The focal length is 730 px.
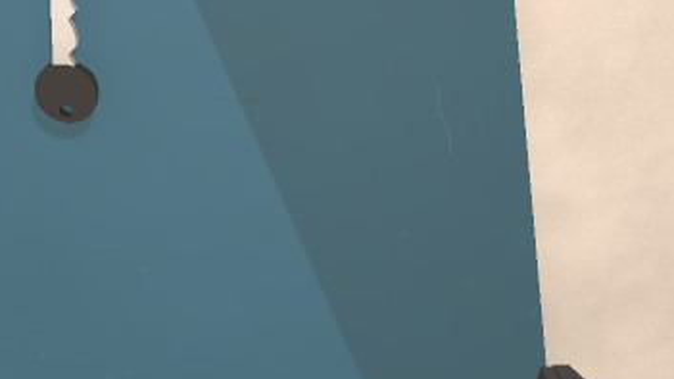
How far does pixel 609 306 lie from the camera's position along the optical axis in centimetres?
26.0

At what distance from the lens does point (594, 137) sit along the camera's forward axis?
0.745 feet

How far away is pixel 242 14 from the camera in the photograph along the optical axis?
200 millimetres

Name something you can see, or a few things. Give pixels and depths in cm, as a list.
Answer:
- key (64, 70): 20.1 cm

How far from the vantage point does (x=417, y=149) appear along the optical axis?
223mm

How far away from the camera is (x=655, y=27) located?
0.211 m

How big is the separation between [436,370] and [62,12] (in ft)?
0.577

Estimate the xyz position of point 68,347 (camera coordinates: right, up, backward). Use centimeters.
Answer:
(-9.8, -5.7, -25.6)

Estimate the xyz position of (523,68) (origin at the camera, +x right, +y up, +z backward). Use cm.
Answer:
(5.3, 3.5, -21.5)

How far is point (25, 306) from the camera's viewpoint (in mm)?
246

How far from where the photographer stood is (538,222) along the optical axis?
24.1 cm

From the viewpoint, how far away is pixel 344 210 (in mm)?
233
